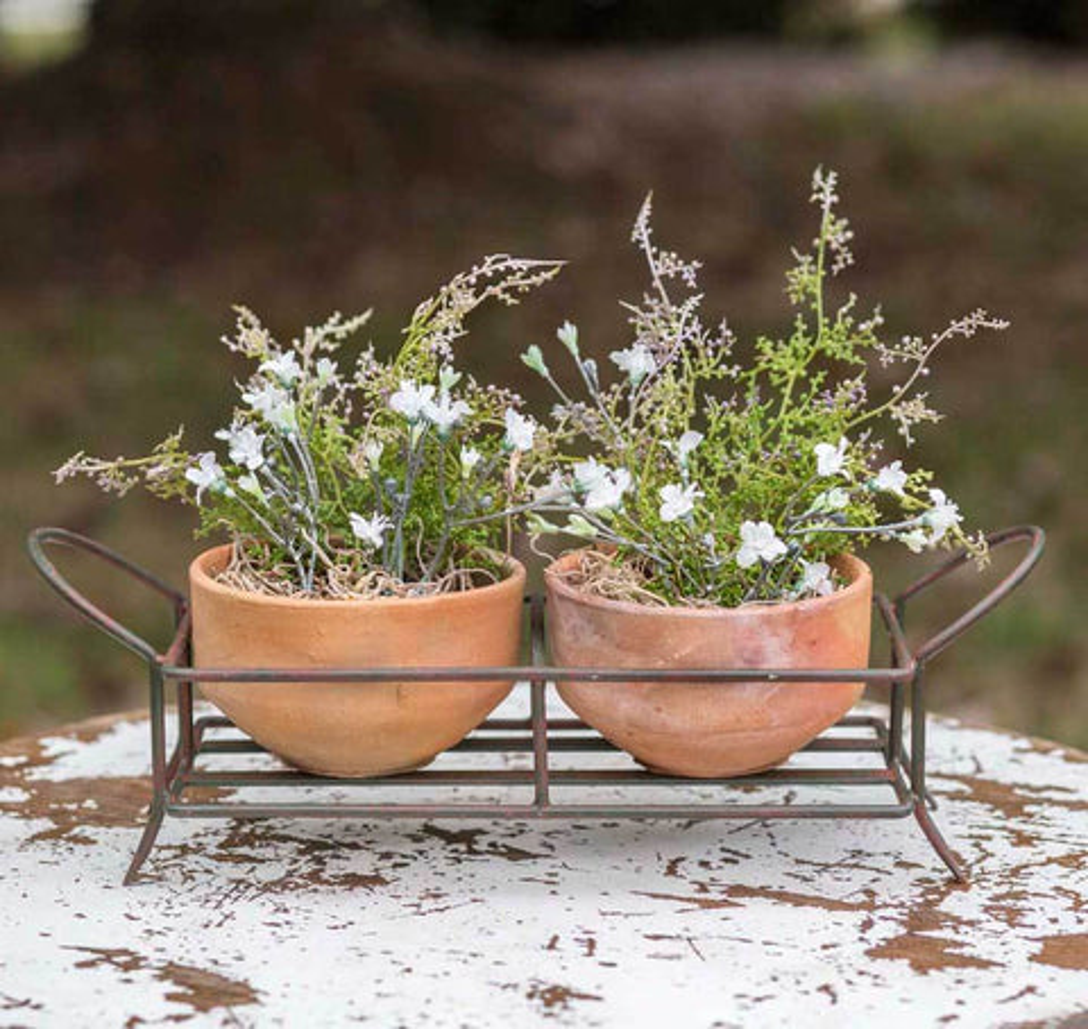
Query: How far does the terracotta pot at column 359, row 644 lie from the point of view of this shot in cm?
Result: 89.5
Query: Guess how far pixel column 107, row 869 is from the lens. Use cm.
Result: 94.0
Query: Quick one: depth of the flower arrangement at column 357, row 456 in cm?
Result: 93.0
